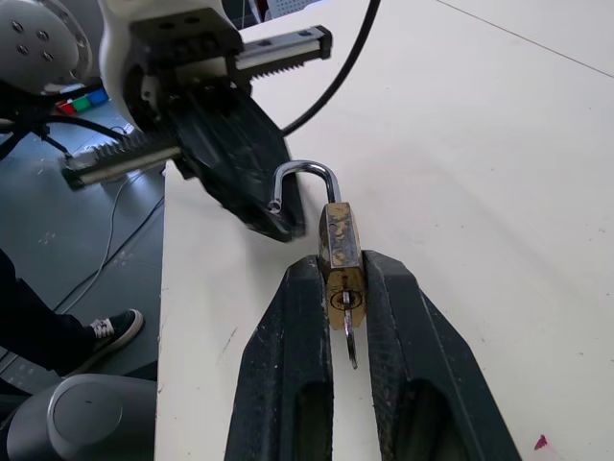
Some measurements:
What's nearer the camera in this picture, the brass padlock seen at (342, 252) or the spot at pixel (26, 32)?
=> the brass padlock seen at (342, 252)
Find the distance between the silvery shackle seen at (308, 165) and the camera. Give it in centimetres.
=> approx. 12 cm
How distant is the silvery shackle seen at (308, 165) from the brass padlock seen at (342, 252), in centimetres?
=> approx. 4 cm
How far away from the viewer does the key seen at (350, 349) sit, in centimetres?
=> approx. 10 cm
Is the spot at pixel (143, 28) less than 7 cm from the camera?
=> no
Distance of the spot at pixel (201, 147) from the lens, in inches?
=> approx. 5 in
